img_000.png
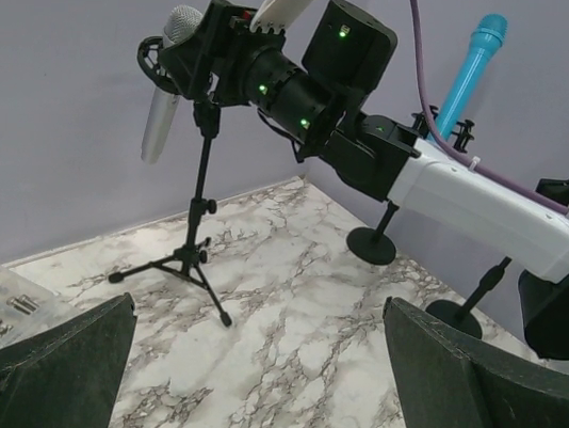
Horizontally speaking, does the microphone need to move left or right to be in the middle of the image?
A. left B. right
B.
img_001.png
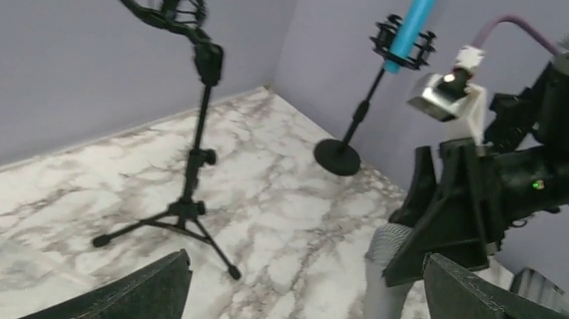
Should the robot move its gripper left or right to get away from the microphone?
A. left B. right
A.
